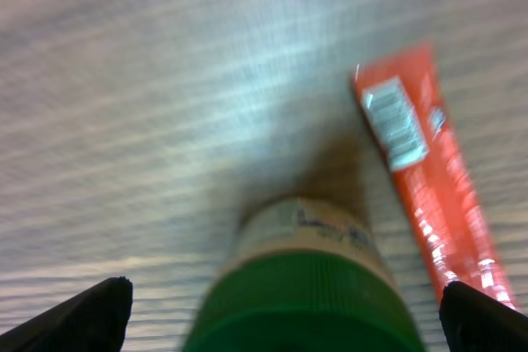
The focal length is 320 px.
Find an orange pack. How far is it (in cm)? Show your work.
Location: (397, 95)
Endpoints: (401, 198), (468, 176)
Size in the image = √((468 - 401)² + (198 - 176)²) = 71 px
True size ≈ 2.8 cm
Distance = focal length · true size / size in the image = 320 · 2.8 / 71 = 12.6 cm
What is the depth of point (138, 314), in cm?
16.2
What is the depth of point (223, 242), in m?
0.152
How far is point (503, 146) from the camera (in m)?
0.136
